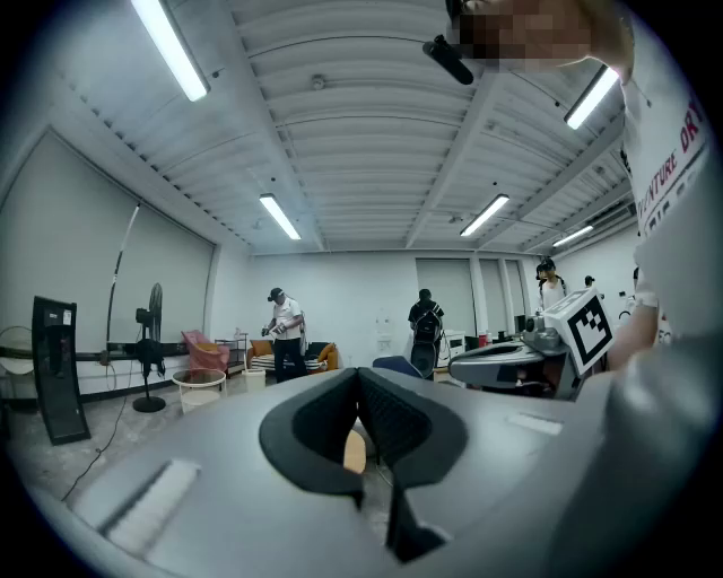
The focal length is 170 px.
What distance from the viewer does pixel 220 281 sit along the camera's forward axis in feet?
9.739

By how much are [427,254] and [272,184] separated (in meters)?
3.684

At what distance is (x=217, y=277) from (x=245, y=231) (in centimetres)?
114.0

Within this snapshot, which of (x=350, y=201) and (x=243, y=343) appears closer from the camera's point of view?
(x=350, y=201)

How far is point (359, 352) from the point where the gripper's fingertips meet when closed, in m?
3.762

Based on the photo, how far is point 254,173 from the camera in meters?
1.801

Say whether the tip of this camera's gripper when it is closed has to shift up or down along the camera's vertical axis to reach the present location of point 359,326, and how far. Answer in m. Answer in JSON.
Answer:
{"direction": "down", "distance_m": 0.857}

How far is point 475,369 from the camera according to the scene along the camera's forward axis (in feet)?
0.526

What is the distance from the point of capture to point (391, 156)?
1.735 meters

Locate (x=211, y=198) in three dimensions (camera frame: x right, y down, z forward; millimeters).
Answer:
(-2394, -1436, 2070)

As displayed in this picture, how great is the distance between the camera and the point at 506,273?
13.271 ft

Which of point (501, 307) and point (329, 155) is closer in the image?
point (329, 155)

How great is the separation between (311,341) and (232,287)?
2.184 meters

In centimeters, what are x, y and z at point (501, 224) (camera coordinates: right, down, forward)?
(315.1, -138.0, 301.2)

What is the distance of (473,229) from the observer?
2698 millimetres

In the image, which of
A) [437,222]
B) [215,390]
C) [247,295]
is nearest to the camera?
[215,390]

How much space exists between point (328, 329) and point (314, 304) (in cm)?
64.9

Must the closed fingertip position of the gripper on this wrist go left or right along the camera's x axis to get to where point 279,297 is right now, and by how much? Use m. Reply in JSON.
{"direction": "left", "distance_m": 1.204}

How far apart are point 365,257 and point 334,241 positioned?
83.8 centimetres

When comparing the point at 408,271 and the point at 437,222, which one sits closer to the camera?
the point at 437,222

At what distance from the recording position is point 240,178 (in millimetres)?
1844

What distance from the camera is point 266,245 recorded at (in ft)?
12.976

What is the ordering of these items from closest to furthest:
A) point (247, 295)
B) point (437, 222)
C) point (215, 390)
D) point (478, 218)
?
point (215, 390), point (478, 218), point (437, 222), point (247, 295)

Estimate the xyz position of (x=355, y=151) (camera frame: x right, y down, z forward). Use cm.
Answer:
(-4.3, -155.9, 167.3)

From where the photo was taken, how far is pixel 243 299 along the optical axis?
3701 millimetres

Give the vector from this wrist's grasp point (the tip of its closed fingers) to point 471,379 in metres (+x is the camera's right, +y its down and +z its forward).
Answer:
(0.123, 0.056, 0.053)

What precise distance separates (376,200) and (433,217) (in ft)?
4.023
